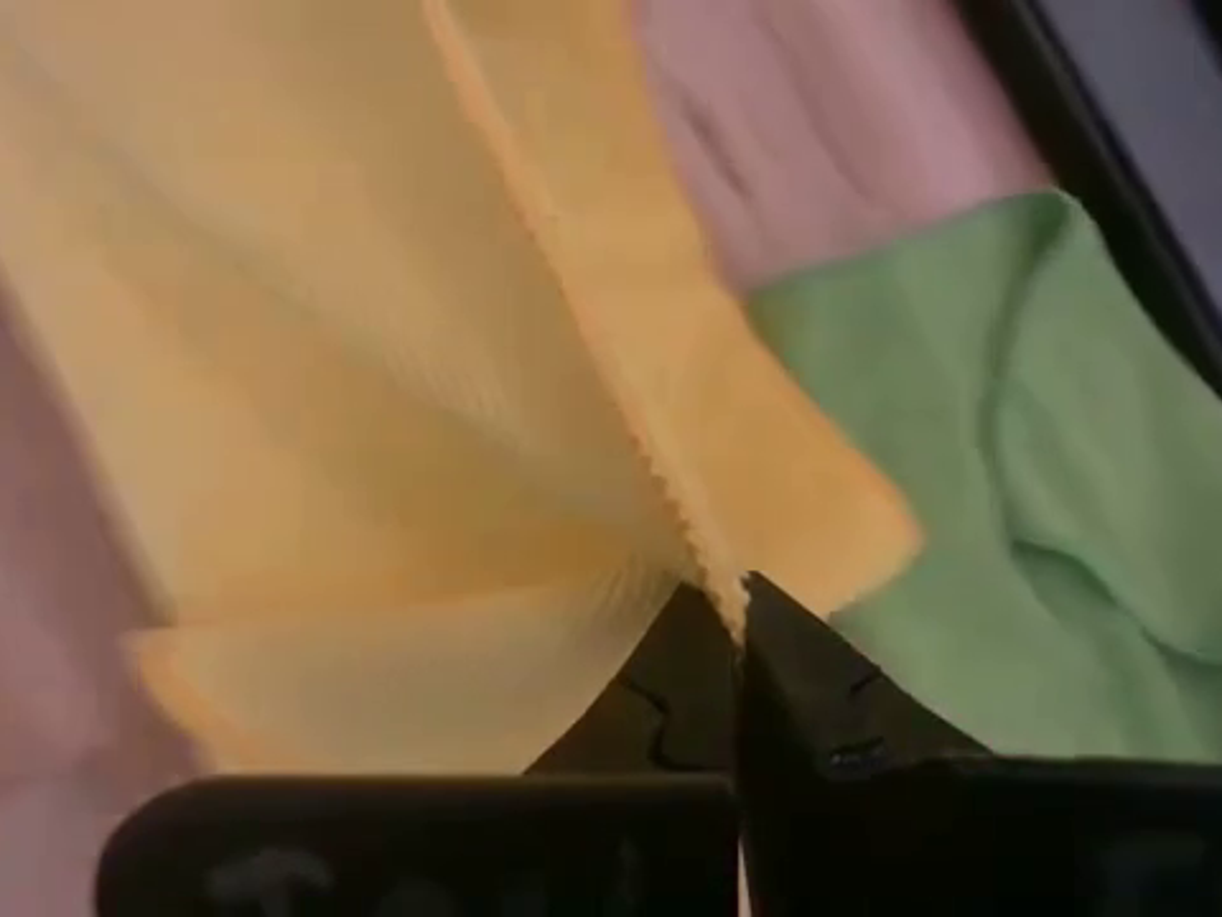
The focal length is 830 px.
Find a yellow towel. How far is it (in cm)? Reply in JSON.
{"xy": [232, 284], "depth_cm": 18.0}
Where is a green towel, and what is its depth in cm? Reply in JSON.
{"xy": [1121, 620], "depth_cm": 26.7}
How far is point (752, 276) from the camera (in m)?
0.251
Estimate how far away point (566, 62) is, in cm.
23.5
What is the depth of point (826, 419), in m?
0.230
